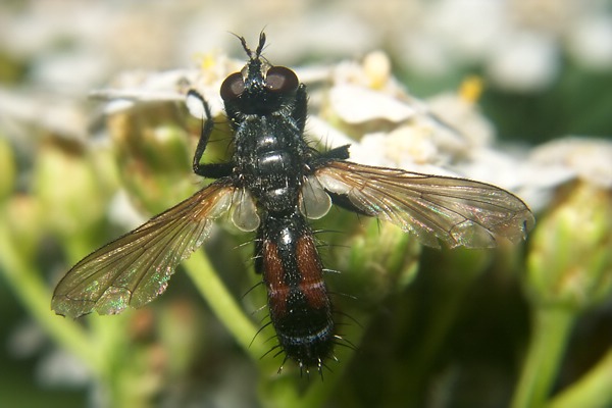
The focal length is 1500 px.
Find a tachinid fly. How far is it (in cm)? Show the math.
Location: (284, 212)
Endpoints: (59, 282), (520, 200)
Size in pixels = sqrt((520 - 59)**2 + (282 - 200)**2) = 468 px
Actual size ~ 1.3 cm
Distance from the camera = focal length * actual size / size in pixels = 1500 * 1.3 / 468 = 4.2 cm
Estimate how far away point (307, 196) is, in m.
0.043
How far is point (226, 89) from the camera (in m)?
0.043
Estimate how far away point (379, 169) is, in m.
0.042
